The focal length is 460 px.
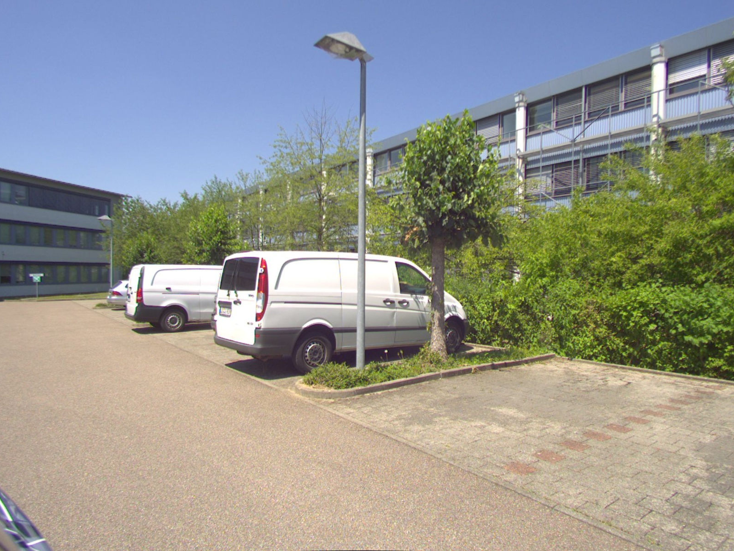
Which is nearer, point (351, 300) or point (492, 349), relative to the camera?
point (351, 300)

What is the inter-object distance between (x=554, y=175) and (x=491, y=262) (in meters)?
9.81

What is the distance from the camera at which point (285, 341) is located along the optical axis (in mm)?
6625

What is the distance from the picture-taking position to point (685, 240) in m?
7.40

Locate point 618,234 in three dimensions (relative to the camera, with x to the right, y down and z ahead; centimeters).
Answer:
(485, -76, 888)

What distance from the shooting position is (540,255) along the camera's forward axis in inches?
413

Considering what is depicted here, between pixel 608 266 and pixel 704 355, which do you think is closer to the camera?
pixel 704 355

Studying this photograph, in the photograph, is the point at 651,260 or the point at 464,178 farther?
the point at 651,260

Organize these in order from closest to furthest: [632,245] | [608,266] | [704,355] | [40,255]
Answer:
[704,355] < [632,245] < [608,266] < [40,255]

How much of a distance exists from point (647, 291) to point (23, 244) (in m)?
45.2

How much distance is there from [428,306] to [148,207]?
40321mm

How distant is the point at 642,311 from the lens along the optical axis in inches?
292

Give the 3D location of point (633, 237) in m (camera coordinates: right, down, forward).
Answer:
(5.03, -0.70, 8.68)

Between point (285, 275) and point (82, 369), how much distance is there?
161 inches

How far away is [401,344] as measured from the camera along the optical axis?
8.13m

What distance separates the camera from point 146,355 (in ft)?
29.4

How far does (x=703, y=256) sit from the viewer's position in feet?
24.2

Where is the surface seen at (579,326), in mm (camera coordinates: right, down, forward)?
(3923, 905, 8485)

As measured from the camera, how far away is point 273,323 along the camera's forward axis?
6.56m

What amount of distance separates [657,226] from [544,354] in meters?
2.84

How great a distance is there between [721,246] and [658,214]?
110cm

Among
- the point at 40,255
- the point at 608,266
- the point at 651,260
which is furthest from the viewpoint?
the point at 40,255

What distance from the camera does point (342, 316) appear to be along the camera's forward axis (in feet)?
23.9
